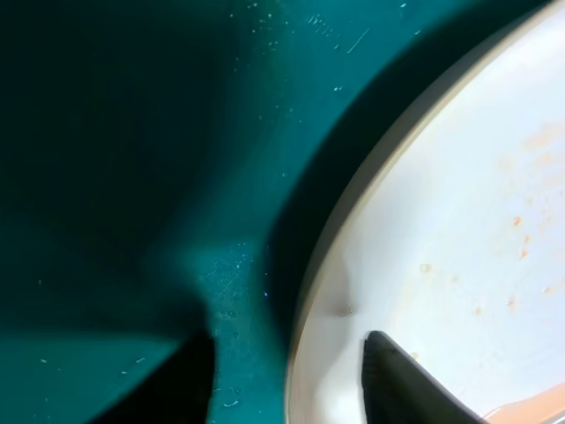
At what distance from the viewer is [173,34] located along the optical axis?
6.9 cm

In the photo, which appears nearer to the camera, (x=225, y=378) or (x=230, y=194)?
(x=230, y=194)

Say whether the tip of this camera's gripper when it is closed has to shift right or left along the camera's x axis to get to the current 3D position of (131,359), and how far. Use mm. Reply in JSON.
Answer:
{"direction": "left", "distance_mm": 40}

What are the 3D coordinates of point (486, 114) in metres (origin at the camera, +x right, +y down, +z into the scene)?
(0.050, -0.024, 0.093)

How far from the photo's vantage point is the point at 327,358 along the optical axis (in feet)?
0.36

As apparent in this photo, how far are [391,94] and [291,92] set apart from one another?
0.078 feet

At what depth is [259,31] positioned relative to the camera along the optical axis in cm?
7.2

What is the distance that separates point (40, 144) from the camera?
0.07m

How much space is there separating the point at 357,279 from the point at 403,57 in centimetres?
5.6

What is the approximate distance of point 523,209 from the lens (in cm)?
10.9

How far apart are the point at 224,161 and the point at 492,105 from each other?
66 millimetres

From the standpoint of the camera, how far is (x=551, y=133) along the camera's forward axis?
101 mm

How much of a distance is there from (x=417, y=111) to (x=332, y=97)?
2.1 centimetres

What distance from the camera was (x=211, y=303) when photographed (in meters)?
0.10

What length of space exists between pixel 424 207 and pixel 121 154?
73 millimetres

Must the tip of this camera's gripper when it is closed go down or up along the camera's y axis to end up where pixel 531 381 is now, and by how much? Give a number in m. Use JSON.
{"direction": "down", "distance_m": 0.034}

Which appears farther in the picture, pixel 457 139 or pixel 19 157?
pixel 457 139

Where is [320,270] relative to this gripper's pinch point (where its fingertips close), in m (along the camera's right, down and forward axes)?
(0.009, -0.019, 0.001)

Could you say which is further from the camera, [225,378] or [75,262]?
[225,378]

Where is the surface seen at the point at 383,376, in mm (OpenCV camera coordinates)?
(20, 32, 74)

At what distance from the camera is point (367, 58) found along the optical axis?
3.17 inches

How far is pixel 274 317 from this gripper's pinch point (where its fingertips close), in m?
0.01

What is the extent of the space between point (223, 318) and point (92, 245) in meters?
0.04

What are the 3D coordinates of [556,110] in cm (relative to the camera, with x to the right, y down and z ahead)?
(7.2, -2.7, 9.8)

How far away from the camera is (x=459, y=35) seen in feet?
0.28
